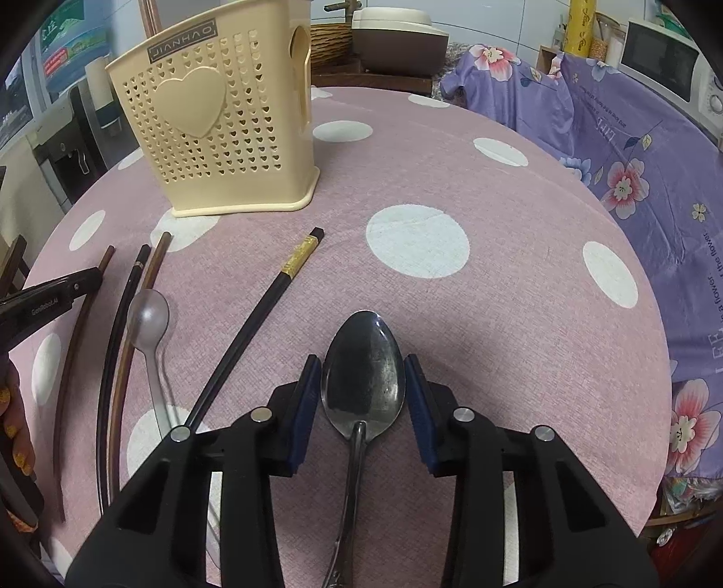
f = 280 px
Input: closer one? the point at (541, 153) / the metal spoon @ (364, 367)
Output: the metal spoon @ (364, 367)
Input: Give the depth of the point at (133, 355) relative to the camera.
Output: ~0.129 meters
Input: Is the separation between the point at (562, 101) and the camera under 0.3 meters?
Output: nope
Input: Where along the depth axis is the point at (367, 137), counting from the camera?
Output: ~0.274 meters
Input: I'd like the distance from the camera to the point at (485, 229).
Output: ~0.188 meters
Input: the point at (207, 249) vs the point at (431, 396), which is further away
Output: the point at (207, 249)
